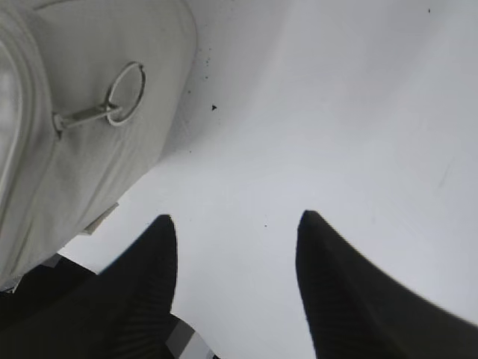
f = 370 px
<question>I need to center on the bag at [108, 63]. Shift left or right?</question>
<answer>left</answer>
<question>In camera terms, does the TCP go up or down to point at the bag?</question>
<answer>up</answer>
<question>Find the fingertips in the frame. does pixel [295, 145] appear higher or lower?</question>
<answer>higher</answer>
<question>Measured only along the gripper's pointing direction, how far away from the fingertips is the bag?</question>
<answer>~5.6 cm</answer>
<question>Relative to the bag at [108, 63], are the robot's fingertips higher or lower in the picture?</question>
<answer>lower</answer>
